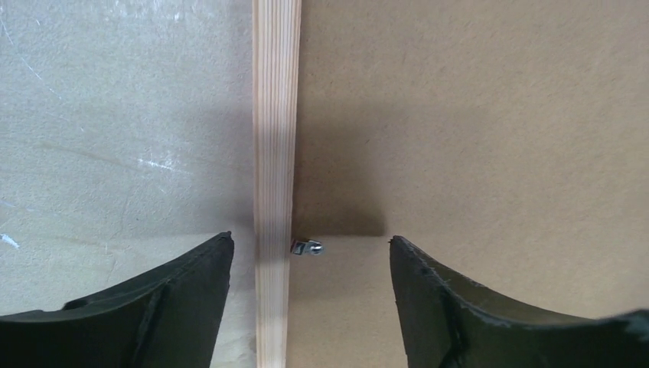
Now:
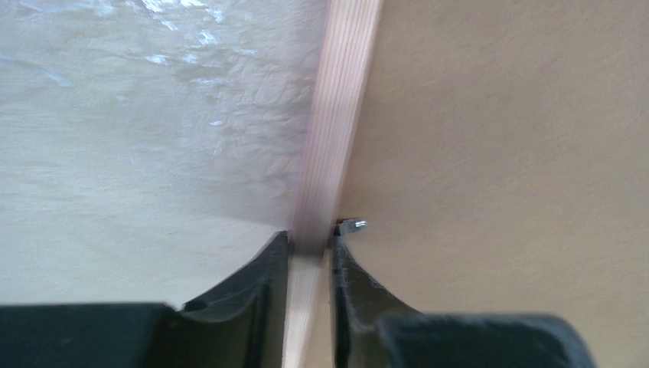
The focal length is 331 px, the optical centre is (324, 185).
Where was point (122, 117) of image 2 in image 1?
out of view
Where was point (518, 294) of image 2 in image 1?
[630, 70]
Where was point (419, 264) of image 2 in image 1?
[519, 18]
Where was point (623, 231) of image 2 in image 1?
out of view
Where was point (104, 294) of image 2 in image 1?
[104, 97]
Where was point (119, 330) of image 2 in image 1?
on the gripper
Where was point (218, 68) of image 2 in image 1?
out of view
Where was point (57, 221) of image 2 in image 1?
out of view
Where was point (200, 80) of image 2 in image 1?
out of view
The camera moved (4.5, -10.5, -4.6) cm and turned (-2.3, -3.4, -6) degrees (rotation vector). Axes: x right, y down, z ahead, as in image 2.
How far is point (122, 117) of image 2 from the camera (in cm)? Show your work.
Same point in image 1: out of view, so can't triangulate
Estimated depth ~ 13.0 cm
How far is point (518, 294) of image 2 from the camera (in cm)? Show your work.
Same point in image 1: (630, 70)
Lens distortion: too large to triangulate
Estimated depth ~ 18.6 cm
